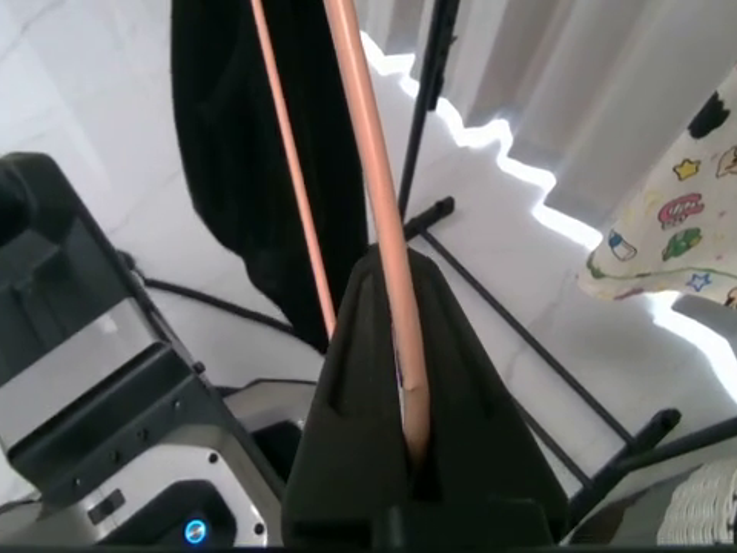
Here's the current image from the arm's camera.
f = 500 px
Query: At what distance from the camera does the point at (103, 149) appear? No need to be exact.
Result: The point at (103, 149) sits about 4 feet away.
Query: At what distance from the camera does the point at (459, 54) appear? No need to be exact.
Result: The point at (459, 54) sits about 4 feet away.
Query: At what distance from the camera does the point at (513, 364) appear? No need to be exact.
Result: The point at (513, 364) sits about 4 feet away.
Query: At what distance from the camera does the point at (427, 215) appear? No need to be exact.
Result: The point at (427, 215) sits about 4 feet away.
